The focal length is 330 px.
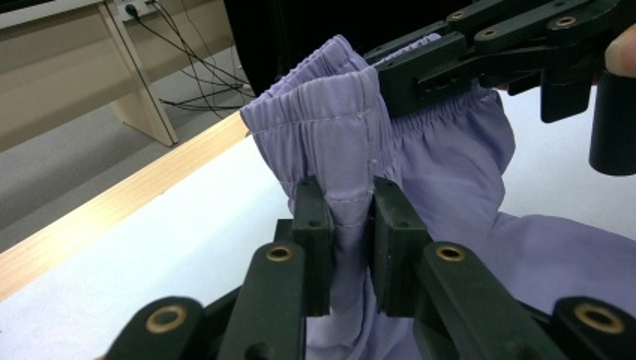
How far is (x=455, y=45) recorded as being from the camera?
4.83 inches

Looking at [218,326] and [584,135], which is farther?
[584,135]

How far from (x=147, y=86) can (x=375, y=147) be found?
1.628 meters

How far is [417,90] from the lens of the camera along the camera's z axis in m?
0.130

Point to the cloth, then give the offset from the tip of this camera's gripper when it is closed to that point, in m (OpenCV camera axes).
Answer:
[330, 135], offset (-0.006, -0.019, -0.028)

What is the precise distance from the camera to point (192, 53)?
1510mm

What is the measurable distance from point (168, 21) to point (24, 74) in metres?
0.554

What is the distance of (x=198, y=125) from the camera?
5.794ft

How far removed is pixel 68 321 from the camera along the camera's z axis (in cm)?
23.6

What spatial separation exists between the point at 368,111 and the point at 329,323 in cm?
6.3

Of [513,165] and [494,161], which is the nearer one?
[494,161]

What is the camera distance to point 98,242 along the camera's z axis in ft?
0.965

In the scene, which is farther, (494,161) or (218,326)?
(494,161)

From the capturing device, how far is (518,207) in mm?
265

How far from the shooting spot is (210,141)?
1.435 feet

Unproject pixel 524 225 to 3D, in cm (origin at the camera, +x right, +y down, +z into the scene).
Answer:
(15.0, 3.3, 23.3)

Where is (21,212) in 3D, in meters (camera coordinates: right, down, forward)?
(-1.292, 0.139, 1.412)

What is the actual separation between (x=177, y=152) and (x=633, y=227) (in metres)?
0.464
